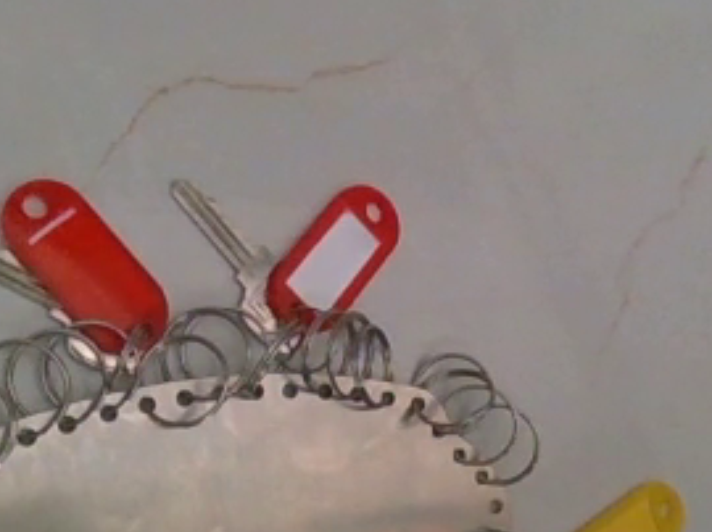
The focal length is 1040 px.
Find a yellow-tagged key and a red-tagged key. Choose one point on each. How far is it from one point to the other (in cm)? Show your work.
Yellow-tagged key: pixel (642, 525), depth: about 31.9 cm
Red-tagged key: pixel (54, 230), depth: about 24.4 cm
Offset in the image plane: about 17.9 cm
Depth offset = 31.9 - 24.4 = 7.5 cm
Distance = sqrt(offset in the image plane^2 + depth offset^2) = sqrt(17.9^2 + 7.5^2) = 19.4 cm
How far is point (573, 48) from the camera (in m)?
0.33
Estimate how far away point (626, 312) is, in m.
0.33
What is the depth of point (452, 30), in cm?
31.3
